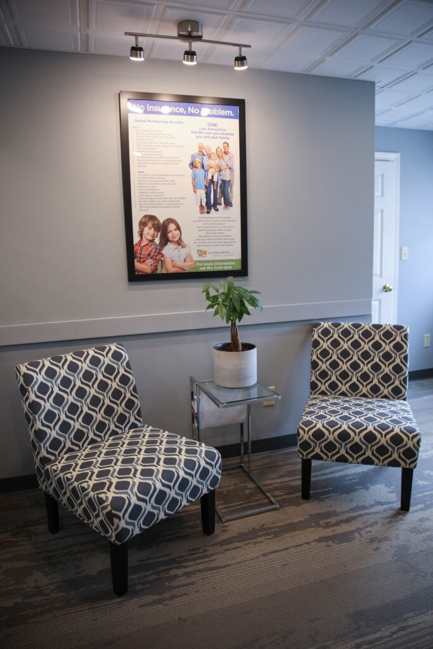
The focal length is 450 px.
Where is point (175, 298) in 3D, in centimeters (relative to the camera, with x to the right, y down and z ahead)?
(-24, -15, 262)

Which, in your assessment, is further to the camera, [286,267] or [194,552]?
[286,267]

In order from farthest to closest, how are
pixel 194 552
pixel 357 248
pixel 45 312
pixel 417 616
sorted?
pixel 357 248 → pixel 45 312 → pixel 194 552 → pixel 417 616

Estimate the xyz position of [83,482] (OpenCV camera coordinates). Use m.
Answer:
(-0.52, 0.62, 1.75)

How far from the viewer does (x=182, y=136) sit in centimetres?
252

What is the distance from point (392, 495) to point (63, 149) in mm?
2534

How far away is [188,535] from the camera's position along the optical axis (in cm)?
211

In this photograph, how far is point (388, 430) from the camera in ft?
7.11

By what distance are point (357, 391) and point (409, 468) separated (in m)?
0.58

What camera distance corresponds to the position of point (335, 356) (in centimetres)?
270

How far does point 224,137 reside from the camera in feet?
8.50

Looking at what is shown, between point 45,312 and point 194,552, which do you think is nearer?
point 194,552

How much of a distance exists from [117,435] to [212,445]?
772 millimetres

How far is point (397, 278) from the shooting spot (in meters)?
4.17

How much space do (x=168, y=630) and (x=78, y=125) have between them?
7.69 feet

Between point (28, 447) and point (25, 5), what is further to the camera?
point (28, 447)

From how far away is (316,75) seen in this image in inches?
108

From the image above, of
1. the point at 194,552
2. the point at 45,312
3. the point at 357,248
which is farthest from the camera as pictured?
the point at 357,248

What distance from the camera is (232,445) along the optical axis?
2.85 metres

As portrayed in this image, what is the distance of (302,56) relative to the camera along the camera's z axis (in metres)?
2.43

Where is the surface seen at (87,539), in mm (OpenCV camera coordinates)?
(-607, 1008, 2094)

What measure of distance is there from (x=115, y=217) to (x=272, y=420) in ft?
5.26

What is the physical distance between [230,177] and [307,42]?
0.77 meters
